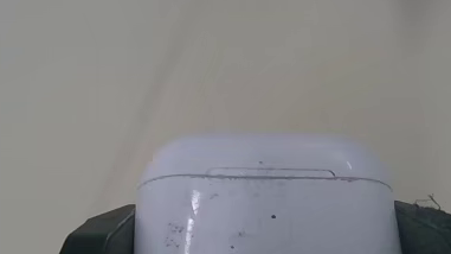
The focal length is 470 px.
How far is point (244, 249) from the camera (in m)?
0.079
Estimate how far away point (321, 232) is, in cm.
8.0
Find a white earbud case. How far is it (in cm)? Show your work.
Location: (270, 245)
Endpoints: (135, 244), (399, 244)
Apparent size = 399 − 135 = 264 px
Actual size ≈ 4.8 cm
Depth = focal length × actual size / apparent size = 470 × 4.8 / 264 = 8.5 cm
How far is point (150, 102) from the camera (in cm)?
25.7
